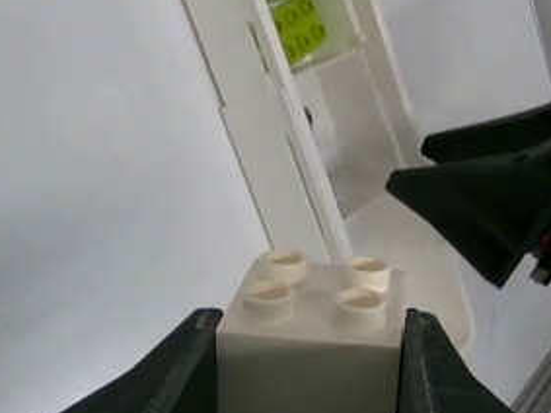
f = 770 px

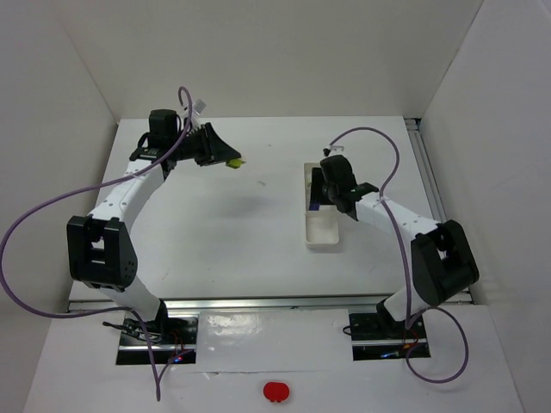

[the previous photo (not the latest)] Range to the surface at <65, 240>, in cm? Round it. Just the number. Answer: 37
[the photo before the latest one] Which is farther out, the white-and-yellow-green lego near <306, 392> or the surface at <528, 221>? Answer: surface at <528, 221>
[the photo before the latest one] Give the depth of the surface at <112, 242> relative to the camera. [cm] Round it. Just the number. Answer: 38
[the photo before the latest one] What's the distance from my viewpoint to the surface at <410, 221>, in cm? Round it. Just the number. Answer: 49
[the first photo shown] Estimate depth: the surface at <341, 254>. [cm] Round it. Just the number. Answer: 42
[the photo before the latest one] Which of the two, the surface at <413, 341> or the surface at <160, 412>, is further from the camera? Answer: surface at <413, 341>
